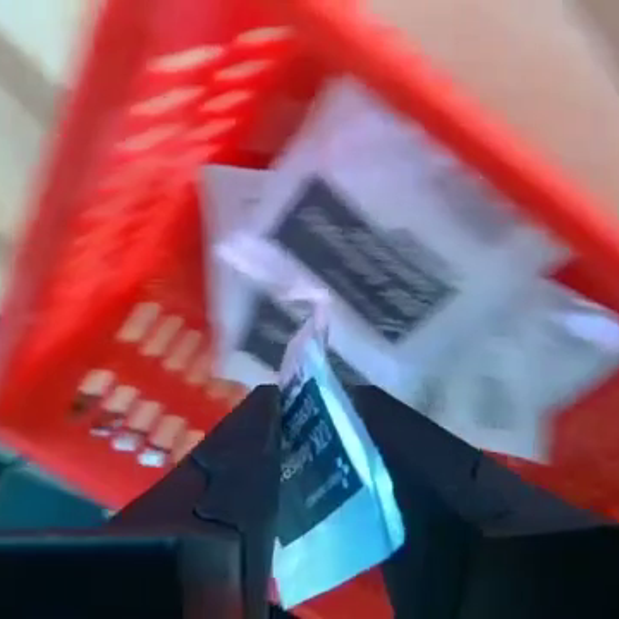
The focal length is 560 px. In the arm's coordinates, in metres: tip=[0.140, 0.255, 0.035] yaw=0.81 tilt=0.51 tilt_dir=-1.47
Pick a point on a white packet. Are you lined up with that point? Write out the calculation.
White packet: at (337, 521)
Going straight down, the gripper lands at: (323, 407)
Offset right in the picture ≈ 0.009 m
Offset up in the picture ≈ 0.006 m (as if seen from straight overhead; perspective puts the point's pixel below the landing spot)
Picture right, in the arm's axes = (cos(yaw), sin(yaw)) = (cos(0.81), sin(0.81)) = (0.689, 0.724)
Picture up, in the arm's axes = (-sin(yaw), cos(yaw)) = (-0.724, 0.689)
Move = offset right * picture right + offset up * picture up = 0.009 * (0.689, 0.724) + 0.006 * (-0.724, 0.689) = (0.002, 0.011) m
Target = tip + move = (0.140, 0.255) + (0.002, 0.011) = (0.142, 0.266) m
Distance to move = sqrt(0.002^2 + 0.011^2) = 0.011 m
Lined up (within 0.02 m)? 0.011 < 0.02, so yes
